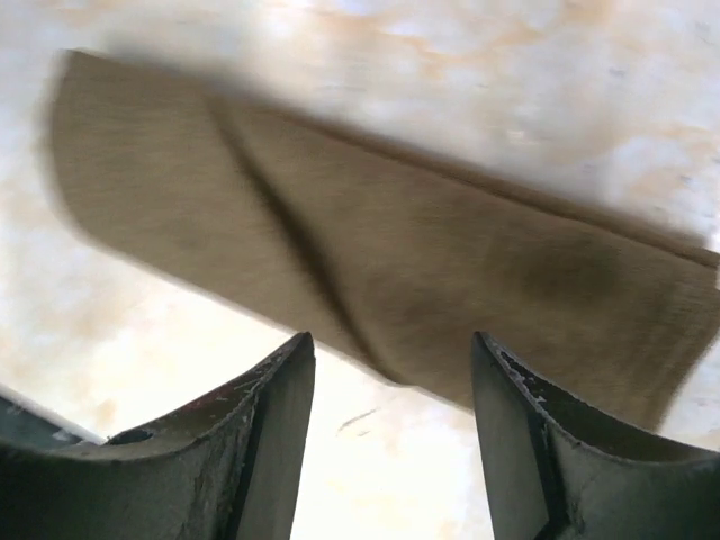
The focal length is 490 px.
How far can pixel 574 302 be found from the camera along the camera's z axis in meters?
0.145

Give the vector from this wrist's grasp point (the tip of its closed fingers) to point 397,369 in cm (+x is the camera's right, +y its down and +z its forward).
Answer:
(0.4, 1.6, 3.3)

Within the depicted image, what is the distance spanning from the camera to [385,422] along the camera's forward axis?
21.7cm

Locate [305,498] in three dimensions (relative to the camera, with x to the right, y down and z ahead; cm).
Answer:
(-2.8, 11.9, 25.4)

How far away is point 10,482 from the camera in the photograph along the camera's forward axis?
0.040 meters

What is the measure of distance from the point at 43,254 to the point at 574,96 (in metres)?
0.291

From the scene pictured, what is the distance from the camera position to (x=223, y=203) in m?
0.182

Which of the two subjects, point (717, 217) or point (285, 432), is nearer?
point (285, 432)

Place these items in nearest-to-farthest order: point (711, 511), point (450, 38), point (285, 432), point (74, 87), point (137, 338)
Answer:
point (711, 511) → point (285, 432) → point (450, 38) → point (74, 87) → point (137, 338)

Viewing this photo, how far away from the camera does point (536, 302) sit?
151mm

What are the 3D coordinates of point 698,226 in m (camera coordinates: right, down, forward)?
(0.105, -0.013, 0.141)

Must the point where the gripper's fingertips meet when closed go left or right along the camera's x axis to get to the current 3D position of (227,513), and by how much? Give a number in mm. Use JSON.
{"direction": "left", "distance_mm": 30}

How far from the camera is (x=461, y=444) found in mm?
202

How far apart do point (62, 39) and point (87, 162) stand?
82mm

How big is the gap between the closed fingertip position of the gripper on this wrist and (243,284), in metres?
0.071

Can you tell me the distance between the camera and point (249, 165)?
178 millimetres

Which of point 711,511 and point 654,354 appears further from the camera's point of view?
point 654,354

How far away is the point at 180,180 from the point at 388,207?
0.264 feet

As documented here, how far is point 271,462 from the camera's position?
0.330ft

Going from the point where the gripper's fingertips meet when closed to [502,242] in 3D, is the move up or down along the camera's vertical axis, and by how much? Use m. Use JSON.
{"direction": "up", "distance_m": 0.030}

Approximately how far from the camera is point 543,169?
0.157 meters

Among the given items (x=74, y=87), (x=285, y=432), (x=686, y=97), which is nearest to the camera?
(x=285, y=432)

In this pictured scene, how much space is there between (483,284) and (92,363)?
0.825 feet

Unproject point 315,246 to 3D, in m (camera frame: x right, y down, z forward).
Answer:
(-0.015, -0.008, 0.177)

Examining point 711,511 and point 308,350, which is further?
point 308,350

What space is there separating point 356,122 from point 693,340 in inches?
5.29

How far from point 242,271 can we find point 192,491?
0.427 feet
